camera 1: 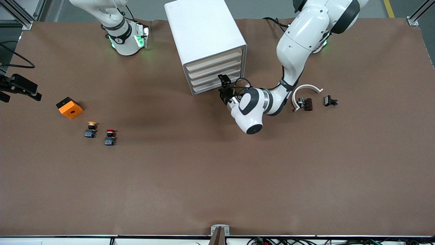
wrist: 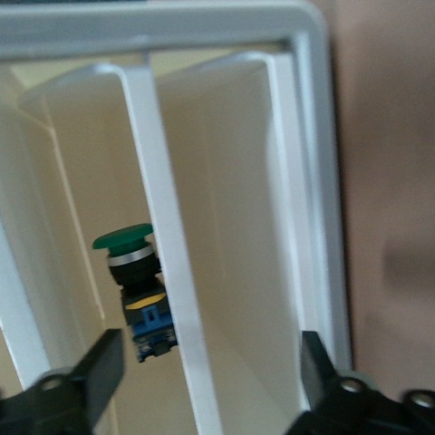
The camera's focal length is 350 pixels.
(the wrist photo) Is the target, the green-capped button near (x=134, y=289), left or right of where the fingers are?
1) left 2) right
1
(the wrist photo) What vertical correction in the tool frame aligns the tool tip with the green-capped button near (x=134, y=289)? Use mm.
up by 16 millimetres
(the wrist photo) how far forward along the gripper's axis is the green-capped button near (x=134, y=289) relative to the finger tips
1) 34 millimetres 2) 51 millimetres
2
